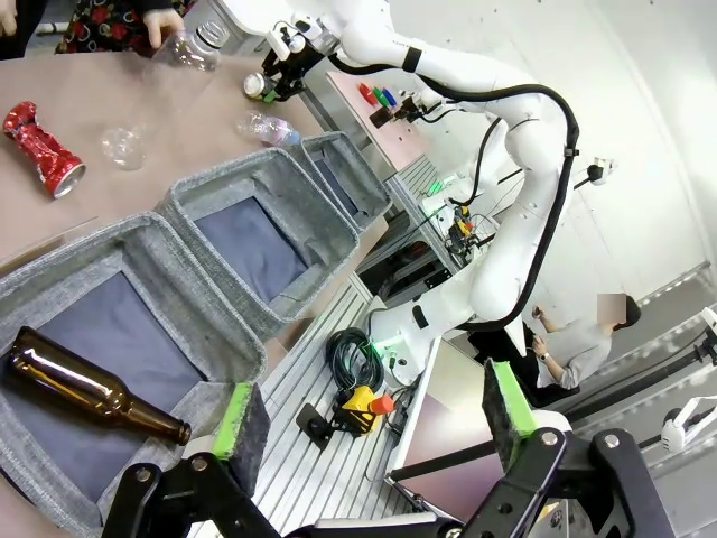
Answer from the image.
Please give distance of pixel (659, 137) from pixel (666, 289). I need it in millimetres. 1525 millimetres
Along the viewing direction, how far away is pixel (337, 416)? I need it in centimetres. 77.2 centimetres
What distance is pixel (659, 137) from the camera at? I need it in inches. 109.8 inches
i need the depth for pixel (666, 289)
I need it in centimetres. 328.6 centimetres
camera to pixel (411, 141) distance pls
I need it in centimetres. 243.5 centimetres
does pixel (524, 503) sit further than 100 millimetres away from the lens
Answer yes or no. No
